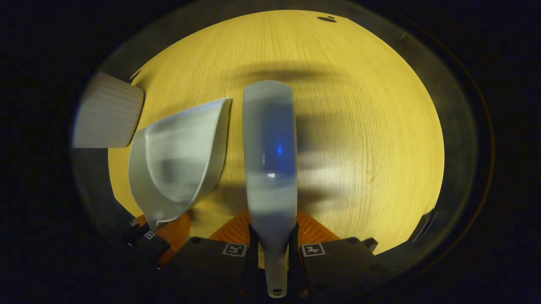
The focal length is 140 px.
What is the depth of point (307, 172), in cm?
13.0
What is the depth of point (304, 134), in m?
0.130
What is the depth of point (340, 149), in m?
0.124
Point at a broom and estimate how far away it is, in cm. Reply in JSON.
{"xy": [269, 156], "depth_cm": 8.4}
